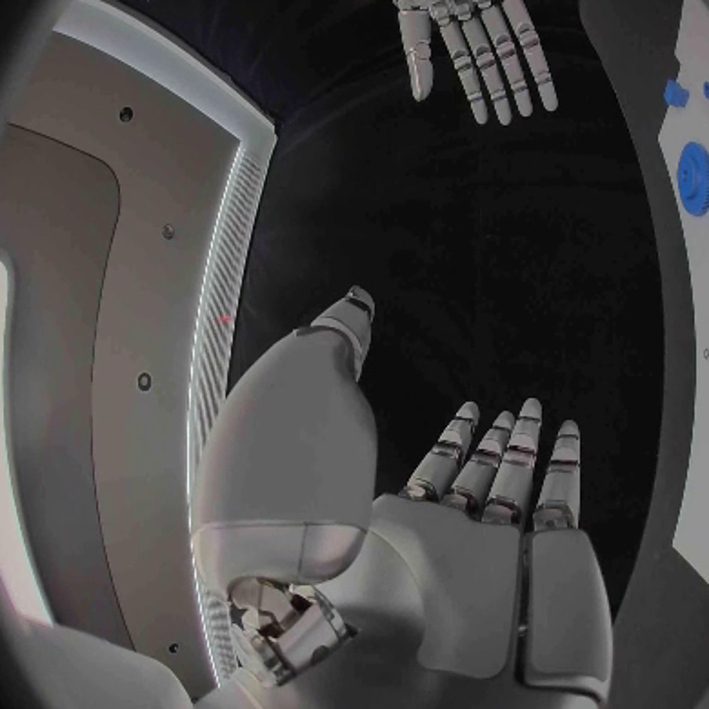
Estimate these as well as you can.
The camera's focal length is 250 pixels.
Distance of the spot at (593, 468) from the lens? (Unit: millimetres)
318 mm

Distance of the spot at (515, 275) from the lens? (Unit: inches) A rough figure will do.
18 in

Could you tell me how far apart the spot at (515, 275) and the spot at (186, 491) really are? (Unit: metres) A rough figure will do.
1.54 m

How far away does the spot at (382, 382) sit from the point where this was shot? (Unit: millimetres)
654 mm

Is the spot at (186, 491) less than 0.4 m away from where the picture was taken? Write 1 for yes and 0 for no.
0

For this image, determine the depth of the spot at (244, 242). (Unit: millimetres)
1233 mm

